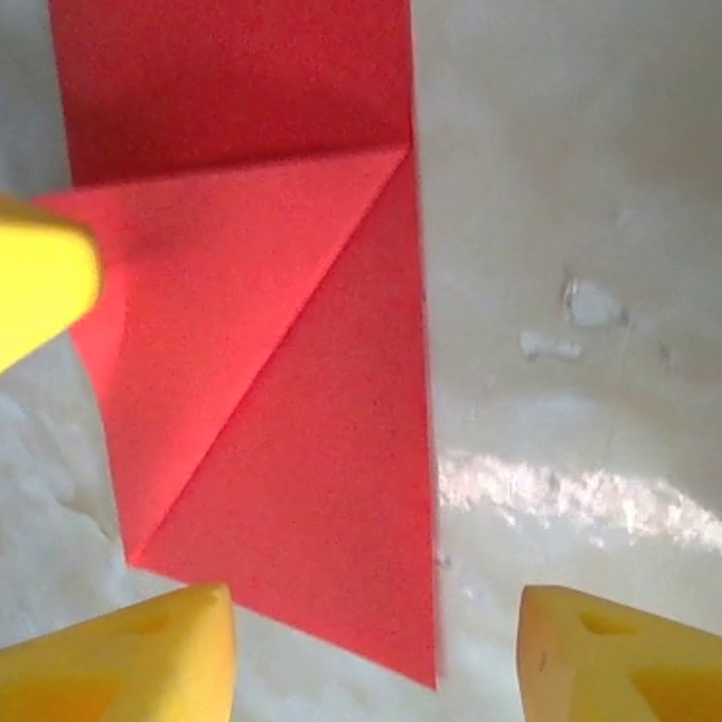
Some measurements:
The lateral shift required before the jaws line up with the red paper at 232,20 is 2.7 cm left.
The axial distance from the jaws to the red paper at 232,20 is 8.9 cm.
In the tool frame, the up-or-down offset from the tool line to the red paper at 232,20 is 6.4 cm up.
